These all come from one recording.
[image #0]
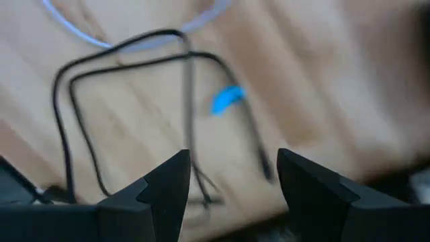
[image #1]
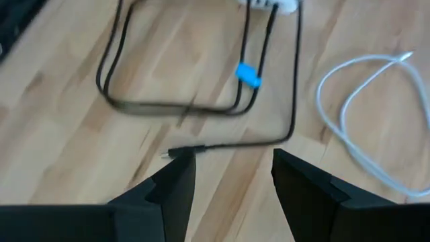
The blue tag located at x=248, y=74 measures 0.018 m across.
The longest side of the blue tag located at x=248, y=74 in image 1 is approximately 0.033 m.
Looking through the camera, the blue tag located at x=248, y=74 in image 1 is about 0.241 m away.
